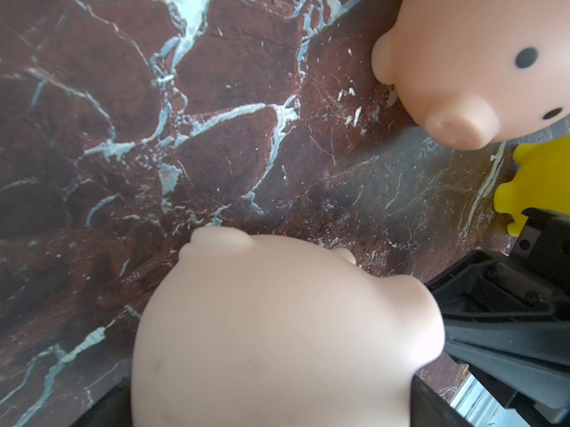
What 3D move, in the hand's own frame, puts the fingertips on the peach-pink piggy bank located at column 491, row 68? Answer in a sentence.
In the end effector's own frame, reaching the peach-pink piggy bank located at column 491, row 68 takes a move of 0.099m right, 0.097m up and 0.074m forward.
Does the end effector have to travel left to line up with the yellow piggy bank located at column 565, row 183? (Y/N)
N
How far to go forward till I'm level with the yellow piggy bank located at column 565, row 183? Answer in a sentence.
The yellow piggy bank located at column 565, row 183 lies ahead of the gripper tips, along the gripper axis, by 0.157m.
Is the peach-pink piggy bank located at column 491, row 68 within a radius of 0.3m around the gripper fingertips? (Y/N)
Y
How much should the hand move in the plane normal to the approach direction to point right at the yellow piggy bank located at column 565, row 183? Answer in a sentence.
To center the yellow piggy bank located at column 565, row 183 on the tool axis, the gripper moves 0.253m right and 0.024m up.
